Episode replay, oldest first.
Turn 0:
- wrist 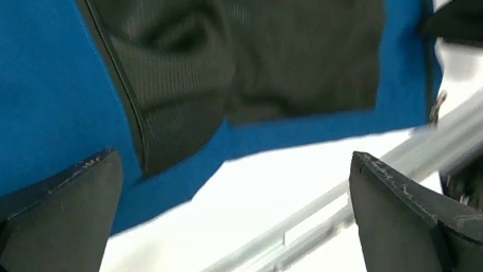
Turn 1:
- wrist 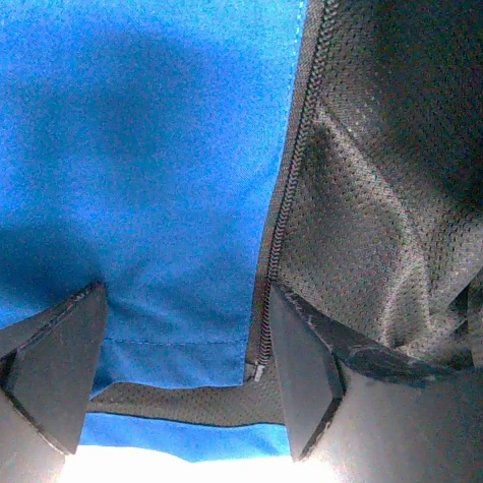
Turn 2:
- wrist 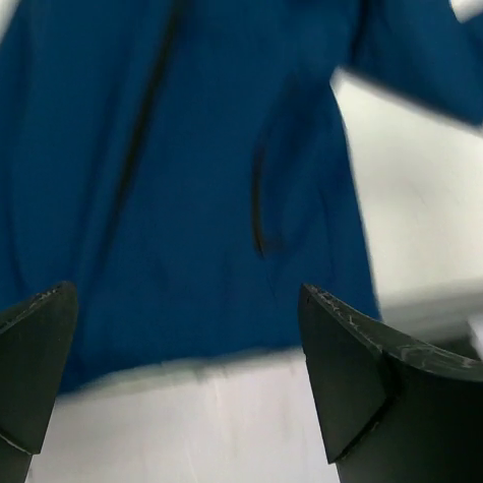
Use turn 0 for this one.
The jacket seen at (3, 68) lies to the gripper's left.
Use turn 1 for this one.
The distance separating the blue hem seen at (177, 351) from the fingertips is 2.4 cm.
